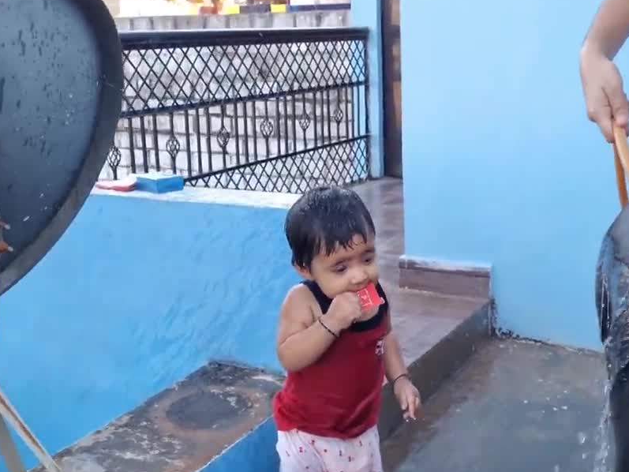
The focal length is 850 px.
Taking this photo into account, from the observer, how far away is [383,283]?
373 cm

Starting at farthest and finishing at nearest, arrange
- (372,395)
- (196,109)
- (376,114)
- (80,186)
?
(376,114) → (196,109) → (372,395) → (80,186)

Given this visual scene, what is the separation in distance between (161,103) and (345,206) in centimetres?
309

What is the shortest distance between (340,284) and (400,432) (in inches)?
40.6

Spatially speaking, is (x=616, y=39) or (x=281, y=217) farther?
(x=281, y=217)

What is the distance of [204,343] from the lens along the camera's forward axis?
9.26 ft

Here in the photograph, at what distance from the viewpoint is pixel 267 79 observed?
580 cm

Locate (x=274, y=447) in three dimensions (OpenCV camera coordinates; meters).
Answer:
(-0.11, 0.57, 2.28)

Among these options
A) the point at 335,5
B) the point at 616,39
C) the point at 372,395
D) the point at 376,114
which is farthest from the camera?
the point at 335,5

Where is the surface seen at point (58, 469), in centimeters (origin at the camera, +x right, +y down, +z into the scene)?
(-52, 48, 174)

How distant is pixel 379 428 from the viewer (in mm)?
2604

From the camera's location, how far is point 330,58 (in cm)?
588

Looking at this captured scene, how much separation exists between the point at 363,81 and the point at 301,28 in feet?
1.94

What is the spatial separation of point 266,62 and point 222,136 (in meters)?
0.72

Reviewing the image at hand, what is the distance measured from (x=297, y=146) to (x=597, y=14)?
4771mm

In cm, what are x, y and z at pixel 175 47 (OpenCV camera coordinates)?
(-72, -98, 439)

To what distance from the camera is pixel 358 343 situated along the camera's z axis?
194 centimetres

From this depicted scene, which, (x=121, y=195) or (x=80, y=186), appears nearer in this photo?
(x=80, y=186)

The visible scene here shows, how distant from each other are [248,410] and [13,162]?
1.12 m

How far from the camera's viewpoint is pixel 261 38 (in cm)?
510

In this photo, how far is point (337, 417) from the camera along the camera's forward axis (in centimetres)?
195

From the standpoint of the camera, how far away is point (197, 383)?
2.57 meters

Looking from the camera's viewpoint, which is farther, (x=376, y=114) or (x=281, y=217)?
(x=376, y=114)
